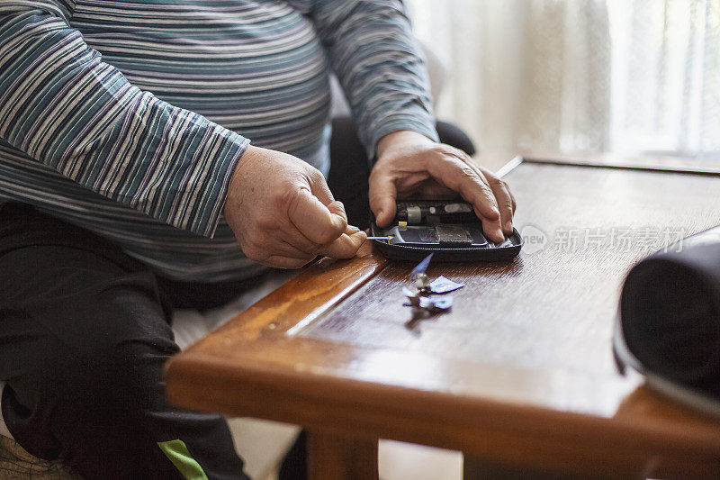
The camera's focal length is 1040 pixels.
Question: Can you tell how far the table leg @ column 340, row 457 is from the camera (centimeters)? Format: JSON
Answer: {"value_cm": 104.8}

